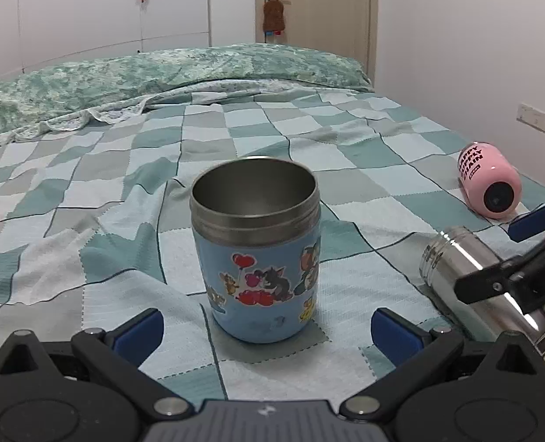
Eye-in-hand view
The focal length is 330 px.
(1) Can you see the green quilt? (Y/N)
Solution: Y
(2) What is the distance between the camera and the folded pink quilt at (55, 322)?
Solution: I can't see the folded pink quilt here.
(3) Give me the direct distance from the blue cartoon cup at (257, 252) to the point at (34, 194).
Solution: 45.9 cm
